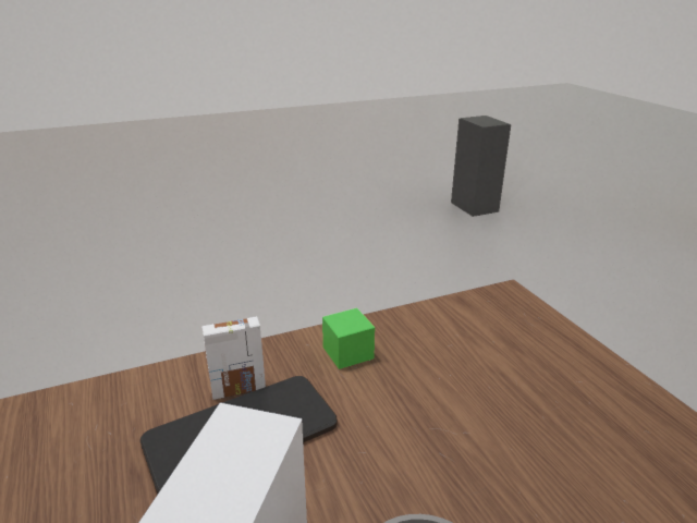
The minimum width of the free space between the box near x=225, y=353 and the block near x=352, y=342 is 6.7 cm.
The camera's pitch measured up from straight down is 62°.
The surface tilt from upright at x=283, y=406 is 90°.
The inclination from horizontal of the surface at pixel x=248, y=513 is 1°.
